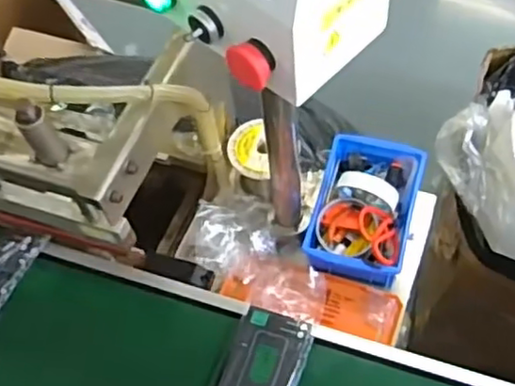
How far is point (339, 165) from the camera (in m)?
0.870
